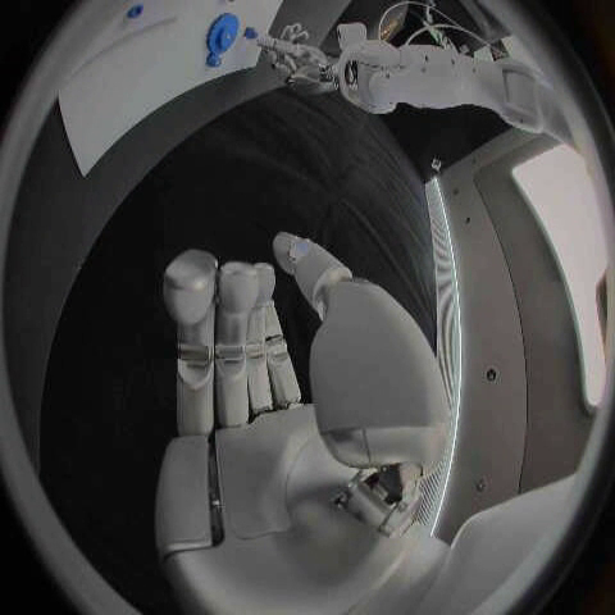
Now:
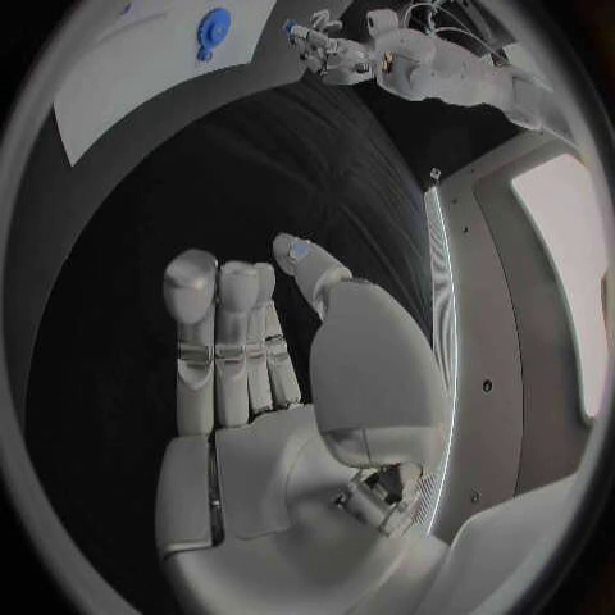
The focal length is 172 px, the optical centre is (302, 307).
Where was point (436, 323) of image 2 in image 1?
[439, 317]
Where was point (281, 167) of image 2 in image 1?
[284, 166]
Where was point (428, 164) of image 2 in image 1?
[429, 155]
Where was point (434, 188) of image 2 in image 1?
[436, 179]
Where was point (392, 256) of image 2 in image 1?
[395, 250]
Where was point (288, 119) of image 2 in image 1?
[289, 117]
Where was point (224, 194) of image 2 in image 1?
[230, 196]
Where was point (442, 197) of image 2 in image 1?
[443, 188]
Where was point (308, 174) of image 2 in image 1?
[311, 172]
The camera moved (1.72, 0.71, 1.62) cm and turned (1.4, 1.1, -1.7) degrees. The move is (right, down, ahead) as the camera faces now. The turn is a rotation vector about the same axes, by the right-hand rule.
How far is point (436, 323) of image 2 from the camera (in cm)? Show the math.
Match in image 1: (439, 317)
Lens distortion: too large to triangulate
Estimated depth ≈ 115.4 cm
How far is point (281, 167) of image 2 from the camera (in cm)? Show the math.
Match in image 1: (284, 166)
Lens distortion: too large to triangulate
Estimated depth ≈ 70.1 cm
